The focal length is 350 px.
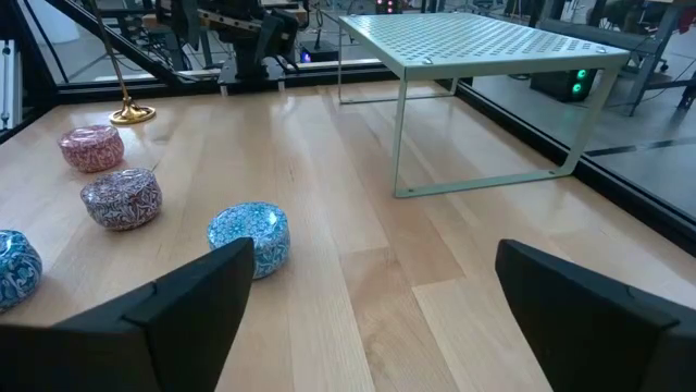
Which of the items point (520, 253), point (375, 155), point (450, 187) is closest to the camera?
point (520, 253)

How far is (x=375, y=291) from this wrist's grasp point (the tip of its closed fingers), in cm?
16.7

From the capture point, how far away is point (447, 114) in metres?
0.566

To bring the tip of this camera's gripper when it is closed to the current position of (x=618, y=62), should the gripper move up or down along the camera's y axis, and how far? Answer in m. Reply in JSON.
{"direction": "up", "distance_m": 0.140}

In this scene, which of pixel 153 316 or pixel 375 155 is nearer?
pixel 153 316

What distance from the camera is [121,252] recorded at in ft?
0.999

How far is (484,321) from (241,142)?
1.257 feet

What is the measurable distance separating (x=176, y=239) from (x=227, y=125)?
26.8 cm

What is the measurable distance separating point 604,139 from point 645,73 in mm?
716

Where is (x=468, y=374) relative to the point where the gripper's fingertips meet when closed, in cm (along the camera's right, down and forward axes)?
(6.3, 9.0, 10.2)

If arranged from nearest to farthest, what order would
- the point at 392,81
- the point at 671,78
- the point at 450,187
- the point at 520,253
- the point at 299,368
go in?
the point at 520,253
the point at 299,368
the point at 450,187
the point at 392,81
the point at 671,78

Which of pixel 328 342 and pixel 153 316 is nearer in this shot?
pixel 153 316

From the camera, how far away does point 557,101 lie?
3019 millimetres

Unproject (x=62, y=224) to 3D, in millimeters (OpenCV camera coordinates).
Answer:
(-275, 30, 338)

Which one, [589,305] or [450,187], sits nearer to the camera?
[589,305]

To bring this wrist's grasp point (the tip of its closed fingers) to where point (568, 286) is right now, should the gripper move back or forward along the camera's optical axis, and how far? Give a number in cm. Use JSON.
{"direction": "back", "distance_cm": 3.3}

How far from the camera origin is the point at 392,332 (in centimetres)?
23.5

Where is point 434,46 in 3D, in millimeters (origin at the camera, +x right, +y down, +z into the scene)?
(88, -147, 351)

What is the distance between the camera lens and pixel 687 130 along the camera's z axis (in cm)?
247.8

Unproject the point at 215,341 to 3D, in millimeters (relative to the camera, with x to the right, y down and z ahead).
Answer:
(-31, 35, 82)

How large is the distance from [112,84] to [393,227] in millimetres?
642

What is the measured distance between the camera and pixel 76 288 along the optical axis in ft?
0.889

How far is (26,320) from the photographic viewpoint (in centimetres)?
24.7

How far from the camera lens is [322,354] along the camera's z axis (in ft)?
0.732

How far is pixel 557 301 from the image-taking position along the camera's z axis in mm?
80

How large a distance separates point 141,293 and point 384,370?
0.595 feet

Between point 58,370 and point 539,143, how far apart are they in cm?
50.3
